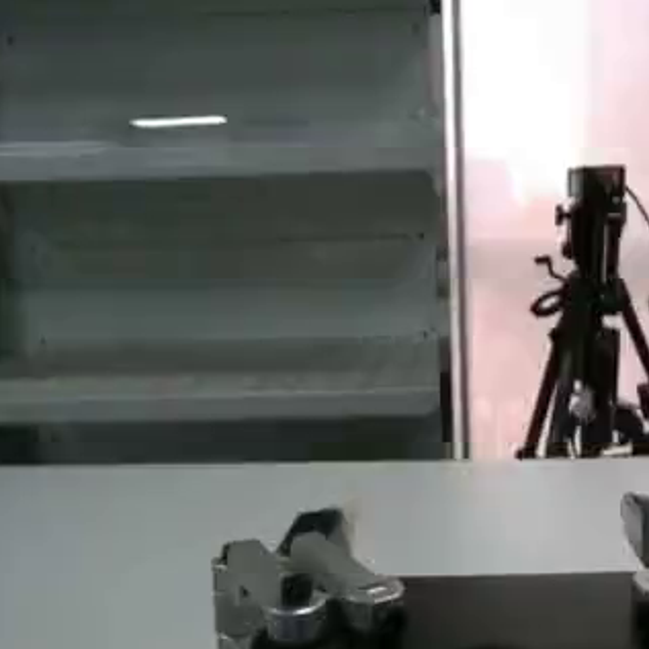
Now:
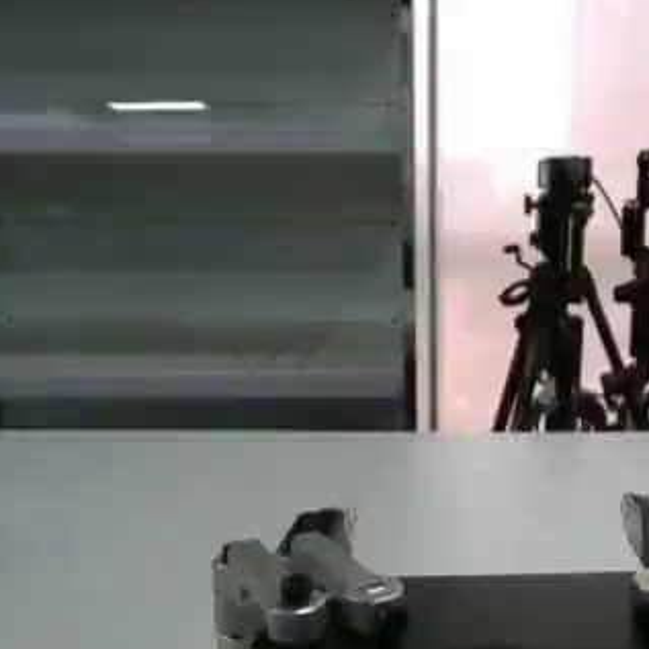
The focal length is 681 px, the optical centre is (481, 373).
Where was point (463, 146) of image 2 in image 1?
[488, 153]
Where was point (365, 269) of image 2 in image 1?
[394, 284]
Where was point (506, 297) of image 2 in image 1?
[538, 309]
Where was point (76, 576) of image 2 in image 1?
[127, 630]
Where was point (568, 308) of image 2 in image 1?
[602, 319]
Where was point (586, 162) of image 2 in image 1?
[619, 171]
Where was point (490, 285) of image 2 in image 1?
[521, 297]
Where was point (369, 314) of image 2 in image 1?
[399, 328]
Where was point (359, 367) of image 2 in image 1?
[393, 384]
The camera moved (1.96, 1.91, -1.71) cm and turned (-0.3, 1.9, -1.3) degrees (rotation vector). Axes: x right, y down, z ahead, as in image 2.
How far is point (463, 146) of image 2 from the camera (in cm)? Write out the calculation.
Match in image 1: (488, 153)
Lens distortion: small
Corrected for the turn = (488, 153) rotated by (0.3, -1.9, 1.3) degrees = (470, 149)
Parallax in x = 470 − 463 = 7 px, too small to triangulate
Depth ≈ 142.3 cm
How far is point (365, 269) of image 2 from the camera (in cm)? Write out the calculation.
Match in image 1: (394, 284)
Lens distortion: small
Corrected for the turn = (394, 284) rotated by (0.3, -1.9, 1.3) degrees = (373, 278)
Parallax in y = 278 − 269 = 9 px, too small to triangulate
Depth ≈ 136.5 cm
